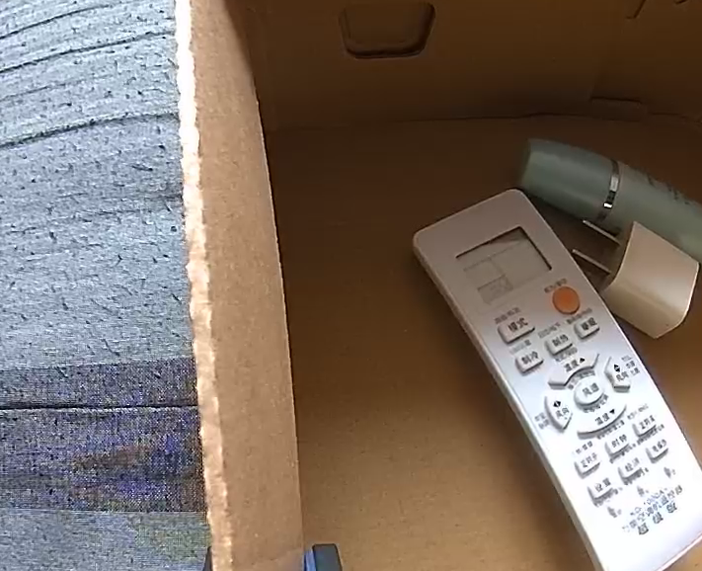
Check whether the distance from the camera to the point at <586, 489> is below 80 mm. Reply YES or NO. NO.
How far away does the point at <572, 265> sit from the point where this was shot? The distance from the camera to the point at <572, 265> is 200 mm.
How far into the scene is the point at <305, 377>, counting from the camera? The photo places the point at <305, 377> at a depth of 199 mm.
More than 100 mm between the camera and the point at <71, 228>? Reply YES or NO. YES.
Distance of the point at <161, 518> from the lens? The point at <161, 518> has a depth from the camera of 187 mm.
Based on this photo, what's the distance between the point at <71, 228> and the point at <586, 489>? Measured point to point, the point at <71, 228> and the point at <586, 489> are 212 mm apart.
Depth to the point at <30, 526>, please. The depth at the point at <30, 526> is 185 mm.
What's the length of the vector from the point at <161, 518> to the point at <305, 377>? From the point at <161, 518> to the point at <305, 377> it is 69 mm.
